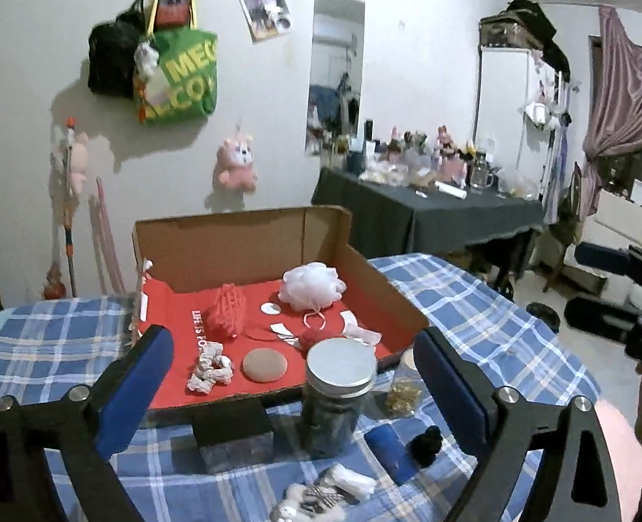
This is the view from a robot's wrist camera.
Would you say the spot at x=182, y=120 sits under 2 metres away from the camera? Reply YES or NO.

YES

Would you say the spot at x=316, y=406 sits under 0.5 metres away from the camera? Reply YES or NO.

YES

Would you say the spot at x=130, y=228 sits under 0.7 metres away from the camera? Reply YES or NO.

NO

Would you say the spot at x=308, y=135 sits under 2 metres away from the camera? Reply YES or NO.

YES

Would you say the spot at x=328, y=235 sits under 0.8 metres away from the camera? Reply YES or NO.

YES

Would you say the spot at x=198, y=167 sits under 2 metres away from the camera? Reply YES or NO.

YES

